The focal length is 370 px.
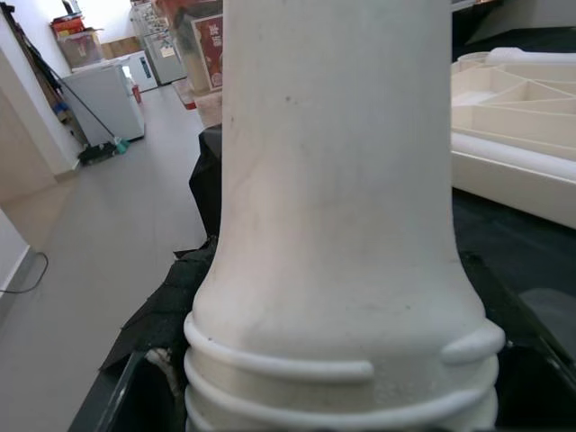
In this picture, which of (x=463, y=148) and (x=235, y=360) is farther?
(x=463, y=148)

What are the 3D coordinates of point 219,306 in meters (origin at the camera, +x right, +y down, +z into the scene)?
(-0.012, 0.015, 0.060)

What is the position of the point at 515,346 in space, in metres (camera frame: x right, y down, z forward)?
(0.037, 0.021, 0.059)

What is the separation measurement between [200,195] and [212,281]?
2.440 ft

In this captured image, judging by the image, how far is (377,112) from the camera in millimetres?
57

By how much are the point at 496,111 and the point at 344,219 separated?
0.413 metres

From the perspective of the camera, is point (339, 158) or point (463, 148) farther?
point (463, 148)

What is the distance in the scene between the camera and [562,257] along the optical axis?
234 mm

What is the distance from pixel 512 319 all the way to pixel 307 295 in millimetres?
37

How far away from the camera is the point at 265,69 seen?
0.059 meters

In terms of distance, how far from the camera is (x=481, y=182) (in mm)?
295

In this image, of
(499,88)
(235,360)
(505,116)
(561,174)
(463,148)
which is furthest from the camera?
(499,88)

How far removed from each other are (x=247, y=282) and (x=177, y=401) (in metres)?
0.025

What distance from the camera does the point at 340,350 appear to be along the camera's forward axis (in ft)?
0.179

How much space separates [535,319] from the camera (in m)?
0.062

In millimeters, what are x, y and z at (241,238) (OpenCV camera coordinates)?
(-8, 4, 61)

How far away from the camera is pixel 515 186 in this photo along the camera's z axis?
27.2 centimetres

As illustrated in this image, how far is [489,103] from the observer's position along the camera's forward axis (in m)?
0.423

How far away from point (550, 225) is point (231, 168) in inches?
11.06

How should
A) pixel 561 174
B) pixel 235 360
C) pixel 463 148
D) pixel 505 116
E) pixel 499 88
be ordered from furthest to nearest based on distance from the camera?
1. pixel 499 88
2. pixel 505 116
3. pixel 463 148
4. pixel 561 174
5. pixel 235 360

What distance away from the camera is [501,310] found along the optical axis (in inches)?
2.54

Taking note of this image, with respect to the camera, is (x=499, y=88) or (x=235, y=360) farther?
(x=499, y=88)
